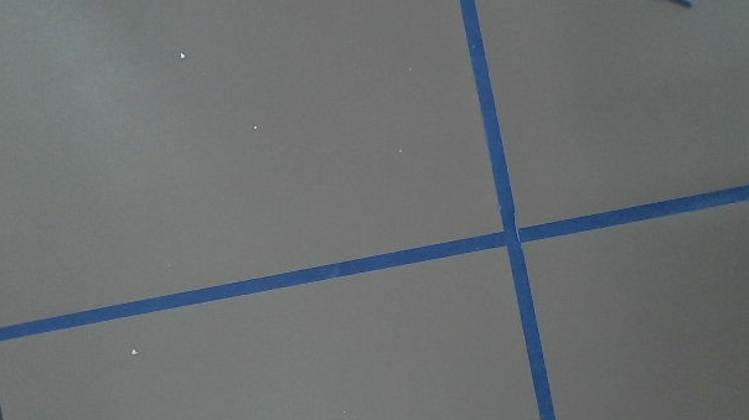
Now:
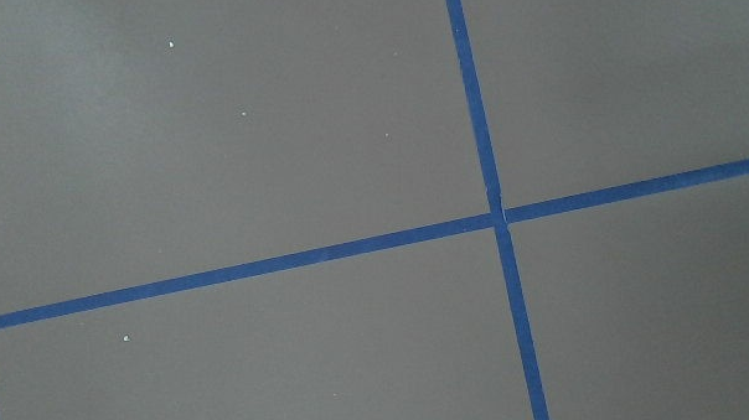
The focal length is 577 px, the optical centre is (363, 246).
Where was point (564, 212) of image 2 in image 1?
[579, 232]
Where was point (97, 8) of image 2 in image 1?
[107, 16]
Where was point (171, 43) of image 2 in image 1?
[182, 54]
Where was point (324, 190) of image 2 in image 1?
[336, 205]
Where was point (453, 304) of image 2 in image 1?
[464, 322]
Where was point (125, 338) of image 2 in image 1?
[133, 351]
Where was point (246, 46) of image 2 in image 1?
[258, 58]
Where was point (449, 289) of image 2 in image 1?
[461, 307]
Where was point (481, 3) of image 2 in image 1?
[498, 18]
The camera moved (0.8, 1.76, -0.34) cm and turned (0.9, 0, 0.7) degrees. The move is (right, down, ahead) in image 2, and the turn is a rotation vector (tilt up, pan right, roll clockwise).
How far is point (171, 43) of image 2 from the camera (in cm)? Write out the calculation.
Same point in image 1: (182, 54)
Lens distortion: small
Corrected for the turn = (182, 54) rotated by (-0.9, 0, -0.7) degrees = (181, 66)
Shift in y = 66 - 43 = 23 px
Pixels from centre = 66 - 246 = -180 px
Depth = (focal length * move down - pixels from centre * move ahead) / shift = (577 * 1.76 - (-180) * (-0.34)) / 23 = (1015.52 - 61.2) / 23 = 954.32 / 23 = 41.5 cm
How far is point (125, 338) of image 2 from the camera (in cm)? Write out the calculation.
Same point in image 1: (133, 351)
Lens distortion: small
Corrected for the turn = (133, 351) rotated by (-0.9, 0, -0.7) degrees = (134, 363)
Shift in y = 363 - 338 = 25 px
Pixels from centre = 363 - 246 = 117 px
Depth = (focal length * move down - pixels from centre * move ahead) / shift = (577 * 1.76 - 117 * (-0.34)) / 25 = (1015.52 - (-39.78)) / 25 = 1055.3 / 25 = 42.2 cm
